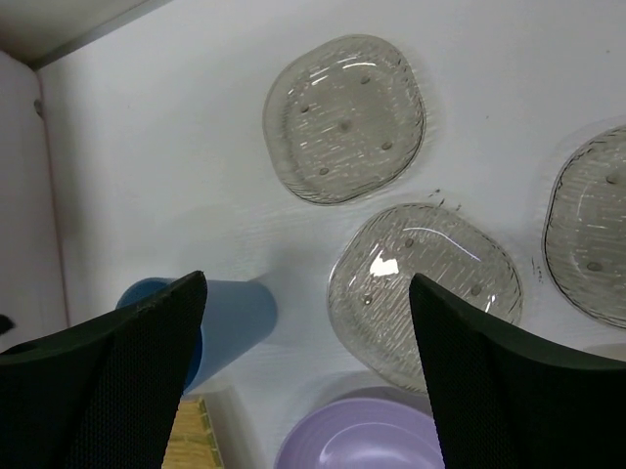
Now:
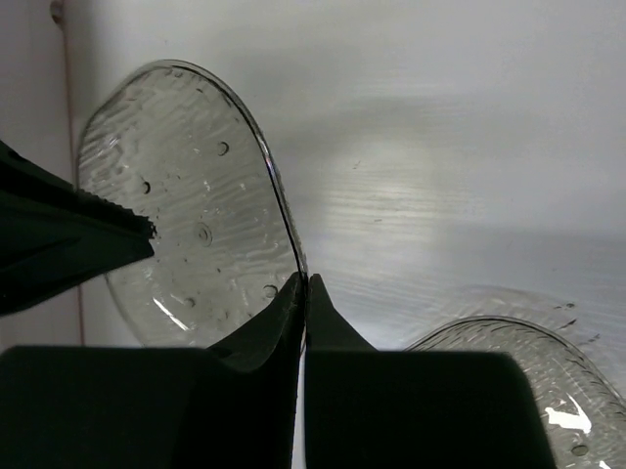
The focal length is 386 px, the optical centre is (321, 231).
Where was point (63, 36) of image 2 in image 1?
[44, 125]
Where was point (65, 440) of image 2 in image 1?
on the gripper
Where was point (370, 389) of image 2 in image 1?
on the gripper
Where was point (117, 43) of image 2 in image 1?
[90, 119]
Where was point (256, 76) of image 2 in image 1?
[200, 111]
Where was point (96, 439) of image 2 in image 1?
on the gripper
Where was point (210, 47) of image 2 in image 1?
[163, 102]
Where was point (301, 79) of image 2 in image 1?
[231, 104]
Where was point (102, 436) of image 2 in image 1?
on the gripper
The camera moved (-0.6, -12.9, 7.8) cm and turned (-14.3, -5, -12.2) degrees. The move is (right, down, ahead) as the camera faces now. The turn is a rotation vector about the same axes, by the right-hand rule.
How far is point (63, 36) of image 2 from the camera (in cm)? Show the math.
Match in image 1: (44, 125)
Lens distortion: small
Corrected for the turn = (44, 125) rotated by (14.3, 5, 12.2) degrees = (102, -38)
Disparity in y = -38 - 36 = -74 px
Pixels from centre = -38 - 231 = -269 px
Depth = (focal length * move down - pixels from centre * move ahead) / disparity = (386 * (-12.9) - (-269) * 7.8) / (-74) = (-4979.4 - (-2098.2)) / (-74) = -2881.2 / (-74) = 38.9 cm
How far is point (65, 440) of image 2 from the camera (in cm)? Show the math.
Match in image 1: it moves with the camera, so can't triangulate
Estimated depth ~ 2.9 cm
